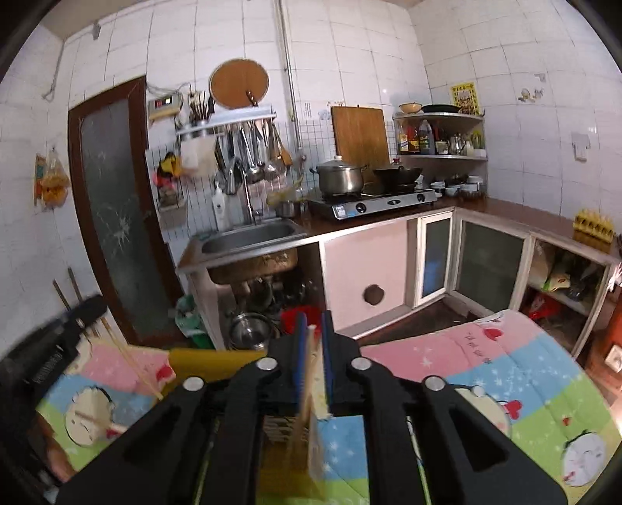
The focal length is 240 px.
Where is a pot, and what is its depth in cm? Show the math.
Location: (340, 178)
Edge pixels: (319, 188), (361, 167)
Size in the image = √((361 - 319)² + (188 - 167)²) = 47 px
Physical size ≈ 24.7 cm
Depth = focal length · physical size / size in the image = 240 · 24.7 / 47 = 126.1 cm
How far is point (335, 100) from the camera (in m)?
1.399
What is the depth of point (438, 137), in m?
1.498
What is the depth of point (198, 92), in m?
1.072
